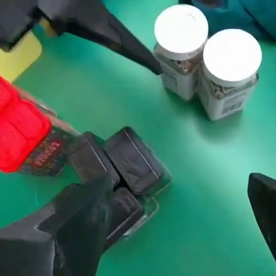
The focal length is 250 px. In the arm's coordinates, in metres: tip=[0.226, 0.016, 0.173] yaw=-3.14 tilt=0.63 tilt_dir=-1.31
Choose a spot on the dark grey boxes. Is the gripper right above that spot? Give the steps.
Dark grey boxes: at (125, 166)
Spot straight below the gripper: (196, 193)
Gap right in the picture ~ -0.057 m
Gap up in the picture ~ 0.022 m
Picture right, in the arm's axes = (cos(yaw), sin(yaw)) = (cos(-3.14), sin(-3.14)) = (-1.000, -0.002)
Picture up, in the arm's axes = (-sin(yaw), cos(yaw)) = (0.002, -1.000)
Move = gap right * picture right + gap up * picture up = -0.057 * (-1.000, -0.002) + 0.022 * (0.002, -1.000) = (0.057, -0.022) m
Target = tip + move = (0.226, 0.016) + (0.057, -0.022) = (0.283, -0.006) m
Distance to move = sqrt(0.057**2 + (-0.022)**2) = 0.061 m
Lined up (within 0.02 m)? 0.061 >= 0.02, so no
